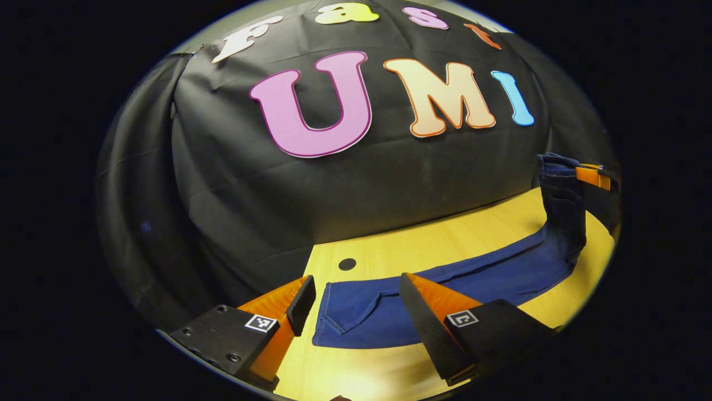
Find the distance between pixel 354,96 and the camera.
(1) 19.0 cm (2) 9.9 cm (3) 36.5 cm
Answer:
3
Which sits in front relative to the camera, pixel 470,302 or pixel 344,255?
(1) pixel 470,302 (2) pixel 344,255
Answer:
1
Along the viewing direction, how far away is pixel 246,179?
(1) 97.3 cm (2) 46.1 cm
Answer:
2
